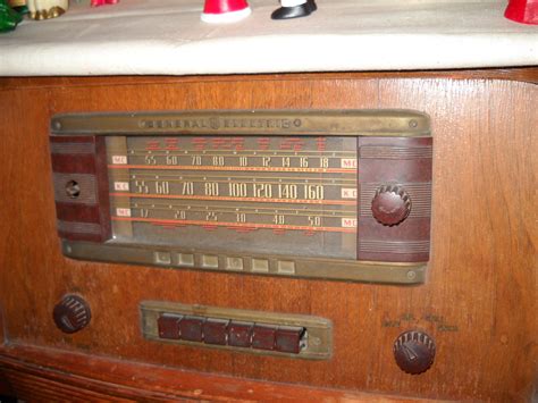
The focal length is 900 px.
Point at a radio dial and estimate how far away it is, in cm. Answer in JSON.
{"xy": [391, 204], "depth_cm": 63.9}
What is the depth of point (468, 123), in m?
0.629
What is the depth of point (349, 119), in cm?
64.4
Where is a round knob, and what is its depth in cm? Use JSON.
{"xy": [414, 352], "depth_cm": 65.4}
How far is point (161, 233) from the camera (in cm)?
73.2
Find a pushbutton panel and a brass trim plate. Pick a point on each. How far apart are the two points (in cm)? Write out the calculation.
Pushbutton panel: pixel (236, 330), depth ≈ 69.9 cm
Brass trim plate: pixel (245, 123), depth ≈ 66.9 cm
Difference in the image plane ≈ 15.9 cm
Depth difference = 69.9 − 66.9 = 3.0 cm
Total distance = √(difference in the image plane² + depth difference²) = √(15.9² + 3.0²) = 16.2 cm
